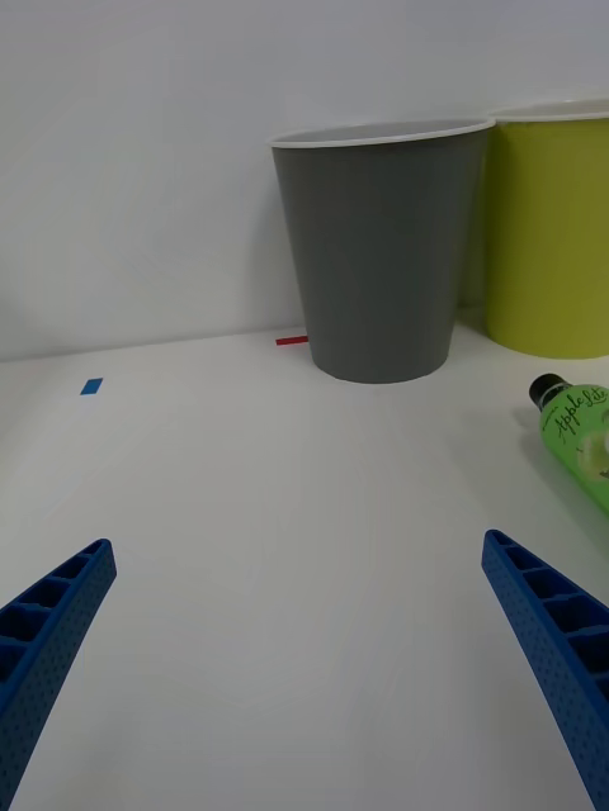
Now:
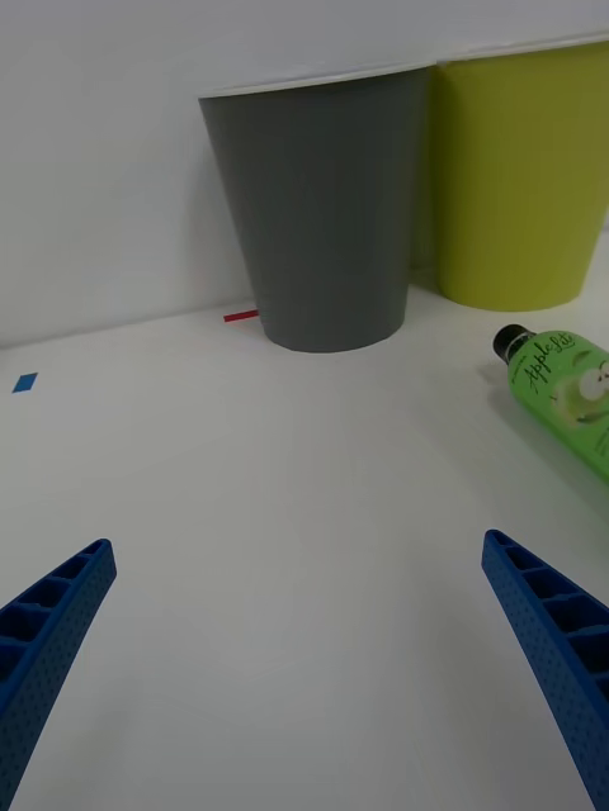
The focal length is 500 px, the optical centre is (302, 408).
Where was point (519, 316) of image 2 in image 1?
[562, 364]
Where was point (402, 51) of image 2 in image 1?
[467, 105]
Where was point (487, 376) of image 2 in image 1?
[522, 421]
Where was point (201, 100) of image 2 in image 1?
[272, 148]
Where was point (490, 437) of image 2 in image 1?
[516, 481]
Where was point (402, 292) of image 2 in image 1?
[447, 332]
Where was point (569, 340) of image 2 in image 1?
[601, 395]
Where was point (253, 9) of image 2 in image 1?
[329, 64]
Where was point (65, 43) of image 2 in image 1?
[160, 91]
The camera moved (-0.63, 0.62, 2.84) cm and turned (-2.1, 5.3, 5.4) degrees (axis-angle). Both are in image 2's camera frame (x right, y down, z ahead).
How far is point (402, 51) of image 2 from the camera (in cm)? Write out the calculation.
In image 1: (467, 105)
Lens distortion: small
Corrected for the turn = (467, 105) rotated by (2.1, -5.3, -5.4) degrees = (391, 75)
Shift in y = 75 - 51 = 24 px
Pixels from centre = 75 - 408 = -333 px
Depth = (focal length * move down - pixels from centre * move ahead) / shift = (500 * 0.62 - (-333) * 2.84) / 24 = (310 - (-945.72)) / 24 = 1255.72 / 24 = 52.3 cm
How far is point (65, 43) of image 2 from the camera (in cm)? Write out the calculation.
In image 1: (160, 91)
Lens distortion: small
Corrected for the turn = (160, 91) rotated by (2.1, -5.3, -5.4) degrees = (72, 71)
Shift in y = 71 - 43 = 28 px
Pixels from centre = 71 - 408 = -337 px
Depth = (focal length * move down - pixels from centre * move ahead) / shift = (500 * 0.62 - (-337) * 2.84) / 28 = (310 - (-957.08)) / 28 = 1267.08 / 28 = 45.3 cm
